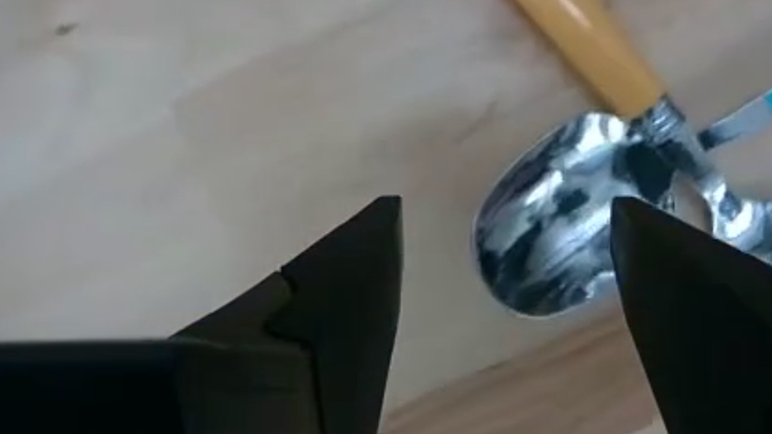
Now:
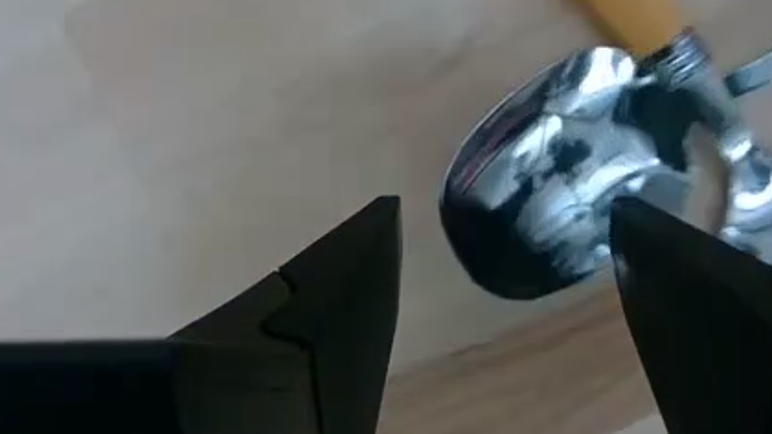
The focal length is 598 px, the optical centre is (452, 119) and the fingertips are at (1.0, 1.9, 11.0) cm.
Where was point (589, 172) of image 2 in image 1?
[587, 214]
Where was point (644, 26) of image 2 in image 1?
[630, 95]
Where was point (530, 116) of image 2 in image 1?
[538, 172]
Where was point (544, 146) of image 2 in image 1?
[550, 195]
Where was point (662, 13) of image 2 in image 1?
[644, 84]
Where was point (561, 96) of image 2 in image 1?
[562, 155]
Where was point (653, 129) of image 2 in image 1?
[642, 179]
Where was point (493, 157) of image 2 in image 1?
[510, 204]
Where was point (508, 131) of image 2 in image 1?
[523, 183]
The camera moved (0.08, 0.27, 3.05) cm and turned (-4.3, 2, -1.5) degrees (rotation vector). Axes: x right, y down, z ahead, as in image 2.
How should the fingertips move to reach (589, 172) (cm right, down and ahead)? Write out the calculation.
Same point in image 1: (587, 214)
Lens distortion: small
With the camera's turn undone = (587, 214) rotated by (4.3, -2, 1.5) degrees = (562, 171)
Parallax in x = 562 - 589 = -27 px
Pixels from centre = 562 - 452 = 110 px
Depth = (focal length × move right - pixels from centre × move ahead) / parallax = (598 × 0.08 - 110 × 3.05) / (-27) = (47.84 - 335.5) / (-27) = -287.66 / (-27) = 10.7 cm
Right of the camera = (x - centre x) × depth / focal length = (589 - 452) × 10.7 / 598 = 2.5 cm
Down from the camera = (y - centre y) × depth / focal length = (172 - 119) × 10.7 / 598 = 0.9 cm
From the fingertips = (right, down, depth) - fingertips = (2.5, 0.9, 10.7) - (1.0, 1.9, 11.0) = (1.5, -1.0, -0.3) cm
Between the fingers? yes
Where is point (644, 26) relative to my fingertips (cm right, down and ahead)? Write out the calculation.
Same point in image 1: (630, 95)
Lens distortion: small
With the camera's turn undone = (630, 95) rotated by (4.3, -2, 1.5) degrees = (610, 55)
Parallax in x = 610 - 644 = -34 px
Pixels from centre = 610 - 452 = 158 px
Depth = (focal length × move right - pixels from centre × move ahead) / parallax = (598 × 0.08 - 158 × 3.05) / (-34) = (47.84 - 481.9) / (-34) = -434.06 / (-34) = 12.8 cm
Right of the camera = (x - centre x) × depth / focal length = (644 - 452) × 12.8 / 598 = 4.1 cm
Down from the camera = (y - centre y) × depth / focal length = (26 - 119) × 12.8 / 598 = -2.0 cm
From the fingertips = (right, down, depth) - fingertips = (4.1, -2.0, 12.8) - (1.0, 1.9, 11.0) = (3.1, -3.9, 1.8) cm
Between the fingers? no
